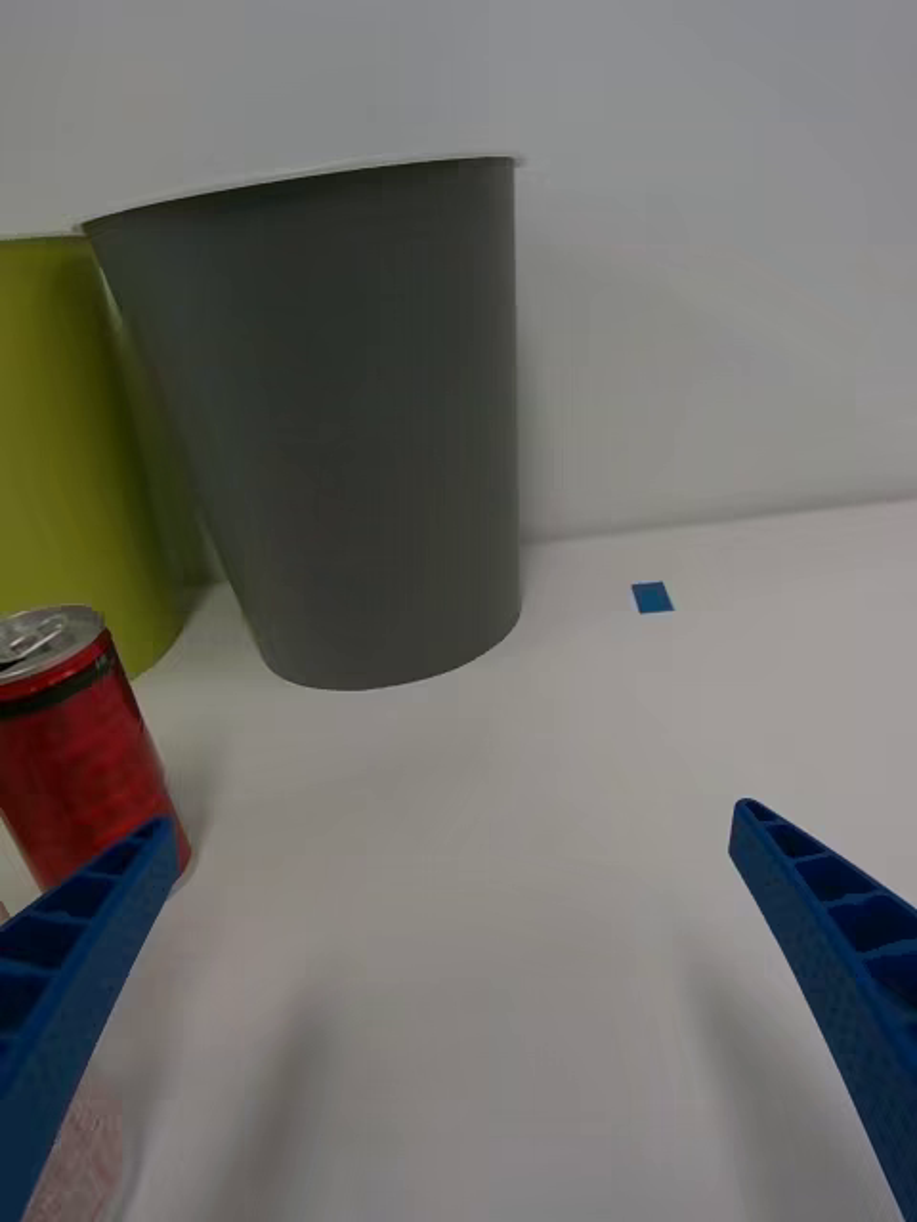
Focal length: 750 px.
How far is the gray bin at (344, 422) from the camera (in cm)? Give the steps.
Real size ≈ 22.6 cm
Opposite edges: (296, 177), (369, 688)
Size in the image = √((369 - 296)² + (688 - 177)²) = 516 px
Distance = focal length × real size / size in the image = 750 × 22.6 / 516 = 32.8 cm
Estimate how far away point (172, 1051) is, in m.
0.22
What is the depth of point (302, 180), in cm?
25.9
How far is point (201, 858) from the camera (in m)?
0.29
